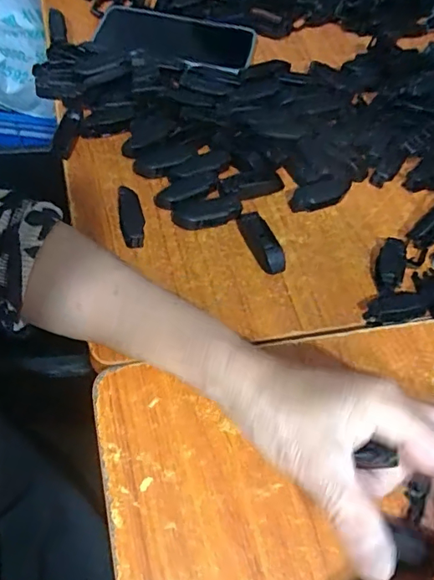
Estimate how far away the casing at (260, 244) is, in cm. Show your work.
Edge pixels: (242, 213), (280, 273)
True span across the line of sight ≈ 5.7 cm
Span in pixels = √((280 − 242)² + (273 − 213)²) = 71 px
Focal length ≈ 500 px
Depth = focal length × true span / span in pixels = 500 × 5.7 / 71 = 40.1 cm
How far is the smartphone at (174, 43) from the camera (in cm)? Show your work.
Edge pixels: (98, 26), (252, 51)
True span across the line of sight ≈ 16.3 cm
Span in pixels = √((252 − 98)² + (51 − 26)²) = 156 px
Depth = focal length × true span / span in pixels = 500 × 16.3 / 156 = 52.2 cm
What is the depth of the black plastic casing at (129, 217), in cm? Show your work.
Edge pixels: (128, 187), (135, 249)
True span across the line of sight ≈ 5.1 cm
Span in pixels = √((135 − 128)² + (249 − 187)²) = 62 px
Depth = focal length × true span / span in pixels = 500 × 5.1 / 62 = 41.1 cm
